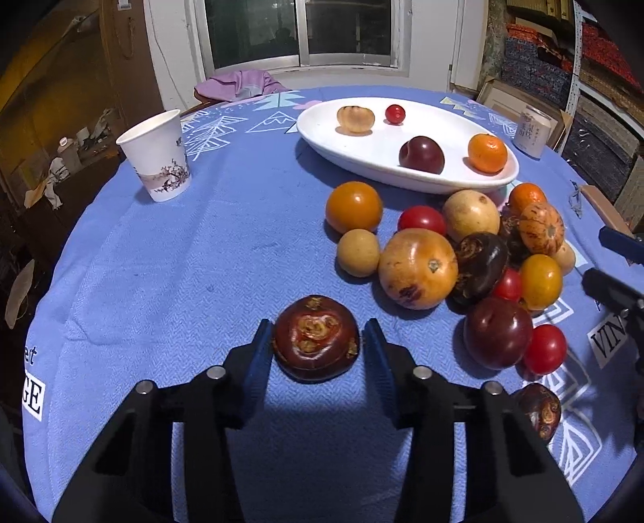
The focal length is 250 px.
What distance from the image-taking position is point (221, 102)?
858 millimetres

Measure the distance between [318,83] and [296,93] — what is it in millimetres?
881

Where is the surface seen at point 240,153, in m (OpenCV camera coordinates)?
(-0.094, -0.136, 0.270)

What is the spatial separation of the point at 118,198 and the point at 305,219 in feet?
0.83

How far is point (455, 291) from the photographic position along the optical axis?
0.403 feet

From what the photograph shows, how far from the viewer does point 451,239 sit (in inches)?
6.41

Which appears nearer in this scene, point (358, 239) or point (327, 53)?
point (358, 239)

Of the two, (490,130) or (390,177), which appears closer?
(390,177)

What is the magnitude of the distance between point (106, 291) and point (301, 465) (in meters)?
0.18

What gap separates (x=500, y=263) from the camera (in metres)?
0.11

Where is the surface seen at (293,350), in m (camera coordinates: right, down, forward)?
(-0.011, 0.037, 0.103)

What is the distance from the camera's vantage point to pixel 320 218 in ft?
0.60

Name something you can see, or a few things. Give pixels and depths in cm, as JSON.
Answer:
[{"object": "dark purple plum", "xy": [422, 154], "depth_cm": 17.2}, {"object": "printed branch motif", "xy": [173, 176], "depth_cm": 20.8}, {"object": "small red cherry tomato", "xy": [395, 114], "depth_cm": 28.3}, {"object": "pale translucent tan fruit", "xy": [355, 119], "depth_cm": 24.5}, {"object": "blue woven tablecloth", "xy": [201, 262], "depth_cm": 16.1}, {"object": "orange mandarin", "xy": [487, 153], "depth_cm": 19.2}]

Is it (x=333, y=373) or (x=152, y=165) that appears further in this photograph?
(x=152, y=165)

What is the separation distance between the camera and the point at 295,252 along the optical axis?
164mm

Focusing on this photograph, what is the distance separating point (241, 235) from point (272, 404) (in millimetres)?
119

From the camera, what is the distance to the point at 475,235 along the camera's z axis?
0.415 feet

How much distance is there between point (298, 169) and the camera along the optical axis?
23.2 cm
